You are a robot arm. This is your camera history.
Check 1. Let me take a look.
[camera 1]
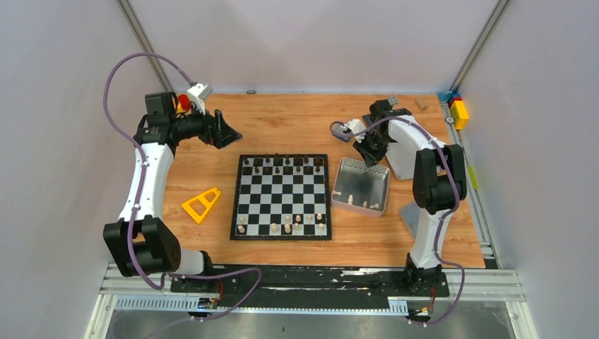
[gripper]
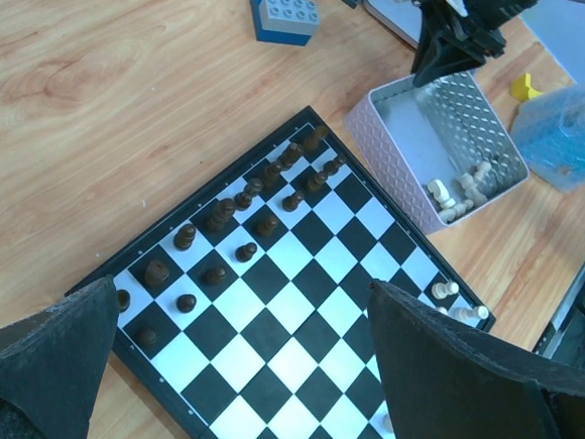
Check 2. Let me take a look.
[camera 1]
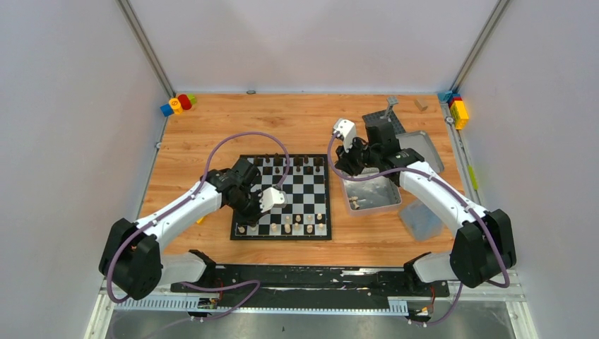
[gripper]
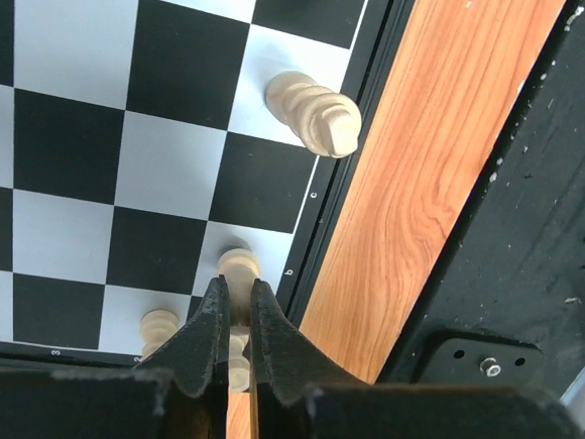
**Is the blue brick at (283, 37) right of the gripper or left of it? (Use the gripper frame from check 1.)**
right

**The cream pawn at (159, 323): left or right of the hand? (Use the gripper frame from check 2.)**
left

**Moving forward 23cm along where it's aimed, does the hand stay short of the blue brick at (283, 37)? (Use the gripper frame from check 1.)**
Yes.

